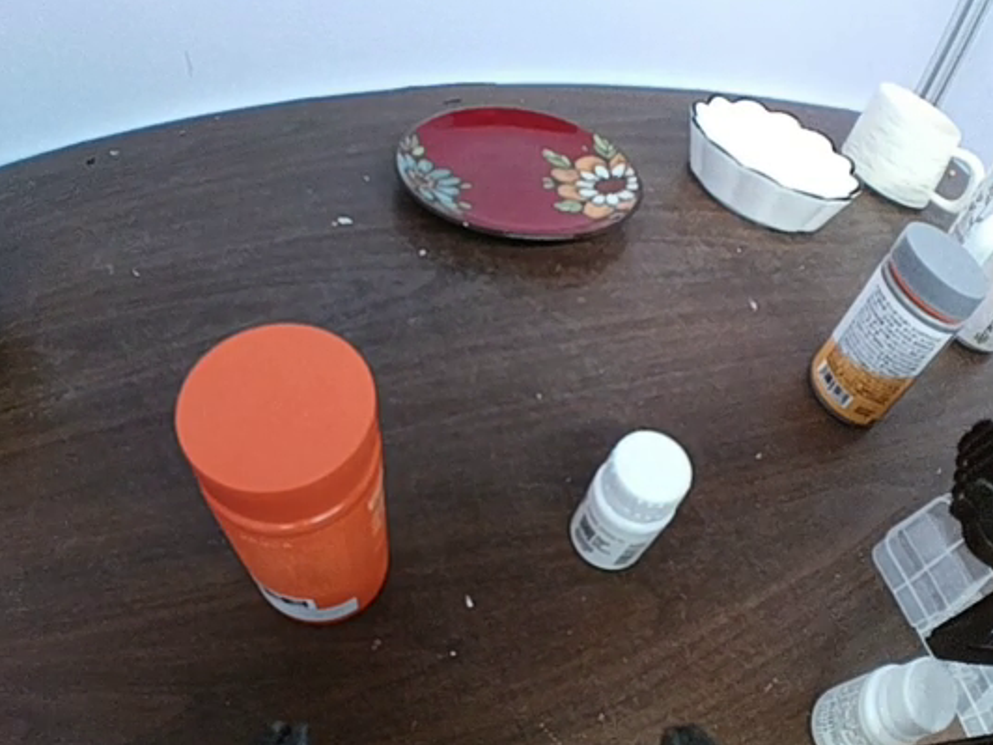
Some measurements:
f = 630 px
**Which horizontal direction does the white bowl seen at x=745, y=191 take toward the lid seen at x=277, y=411 in this image, right or left?**
Left

**When the lid is moved to the white bottle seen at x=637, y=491, does it go right or left in the photo?**
Right

**Look at the white bowl seen at x=745, y=191. Is the white bottle closer to the camera than that, or farther?**
Closer

**To be at the lid, must the white bowl seen at x=745, y=191 go farther from the camera or closer to it?**
Closer

**Is a finger opening of 20 mm too small for the white bottle? Answer yes or no.**
Yes

